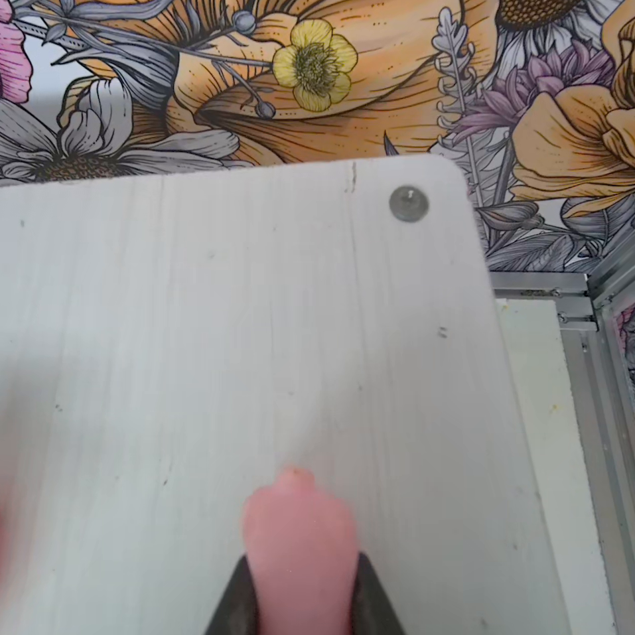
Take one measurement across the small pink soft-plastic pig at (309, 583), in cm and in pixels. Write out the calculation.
Actual size ≈ 1.8 cm
Edge pixels: (253, 584), (354, 583)
Size in pixels = √((354 - 253)² + (584 - 583)²) = 101 px
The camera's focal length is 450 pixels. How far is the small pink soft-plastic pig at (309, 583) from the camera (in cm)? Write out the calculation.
Distance = focal length × actual size / size in pixels = 450 × 1.8 / 101 = 8.0 cm
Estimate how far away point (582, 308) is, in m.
0.523
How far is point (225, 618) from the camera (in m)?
0.074
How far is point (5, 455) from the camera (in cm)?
12.0
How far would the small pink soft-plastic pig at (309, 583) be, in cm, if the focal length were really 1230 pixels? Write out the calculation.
Distance = focal length × actual size / size in pixels = 1230 × 1.8 / 101 = 21.9 cm
